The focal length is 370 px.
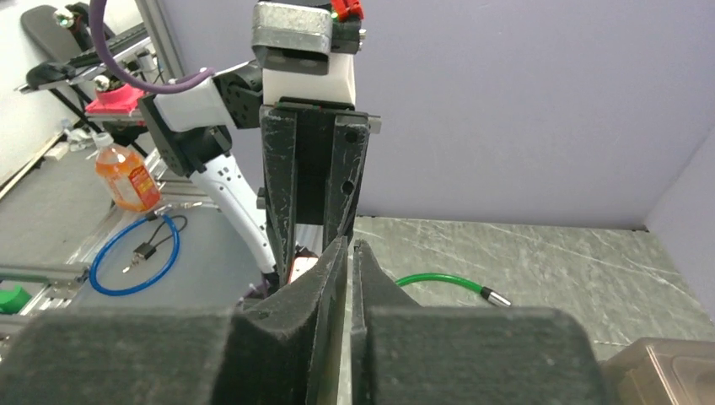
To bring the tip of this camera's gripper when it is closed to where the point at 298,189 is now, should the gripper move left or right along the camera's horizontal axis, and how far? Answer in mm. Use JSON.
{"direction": "left", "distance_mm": 40}

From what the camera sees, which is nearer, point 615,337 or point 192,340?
point 192,340

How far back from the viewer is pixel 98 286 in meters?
0.738

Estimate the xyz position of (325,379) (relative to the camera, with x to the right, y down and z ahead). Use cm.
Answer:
(-1.0, 4.5, 9.2)

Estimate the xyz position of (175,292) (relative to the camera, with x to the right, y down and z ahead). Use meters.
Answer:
(-0.376, 0.183, 0.727)

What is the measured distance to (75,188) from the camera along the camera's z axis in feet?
7.433

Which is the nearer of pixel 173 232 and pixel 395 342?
pixel 395 342

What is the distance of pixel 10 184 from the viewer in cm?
228.4

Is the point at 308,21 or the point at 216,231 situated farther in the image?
the point at 216,231

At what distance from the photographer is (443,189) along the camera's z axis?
843mm

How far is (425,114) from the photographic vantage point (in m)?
0.724

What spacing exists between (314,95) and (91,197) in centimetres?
253.9

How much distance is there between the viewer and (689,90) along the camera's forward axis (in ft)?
2.116

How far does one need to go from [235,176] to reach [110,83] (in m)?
1.019

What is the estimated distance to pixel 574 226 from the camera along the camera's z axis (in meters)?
0.871

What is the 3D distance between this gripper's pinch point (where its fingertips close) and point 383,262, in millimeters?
637

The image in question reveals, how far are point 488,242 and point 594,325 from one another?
247mm

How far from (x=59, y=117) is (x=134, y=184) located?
2591 mm

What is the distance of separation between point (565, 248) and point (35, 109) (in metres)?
3.284

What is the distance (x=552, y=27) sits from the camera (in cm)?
59.8

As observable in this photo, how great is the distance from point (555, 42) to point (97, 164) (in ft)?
3.148

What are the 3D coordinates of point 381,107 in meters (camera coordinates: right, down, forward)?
(0.034, -0.184, 0.724)

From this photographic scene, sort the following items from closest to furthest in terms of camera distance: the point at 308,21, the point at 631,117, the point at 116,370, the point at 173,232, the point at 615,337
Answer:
1. the point at 116,370
2. the point at 308,21
3. the point at 615,337
4. the point at 631,117
5. the point at 173,232

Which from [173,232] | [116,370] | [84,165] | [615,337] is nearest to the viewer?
[116,370]

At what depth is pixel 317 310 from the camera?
0.258ft

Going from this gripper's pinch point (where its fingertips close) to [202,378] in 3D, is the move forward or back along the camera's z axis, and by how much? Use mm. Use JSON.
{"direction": "back", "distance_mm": 117}

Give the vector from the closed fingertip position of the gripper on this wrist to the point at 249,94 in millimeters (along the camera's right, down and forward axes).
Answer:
(-99, -116, 185)
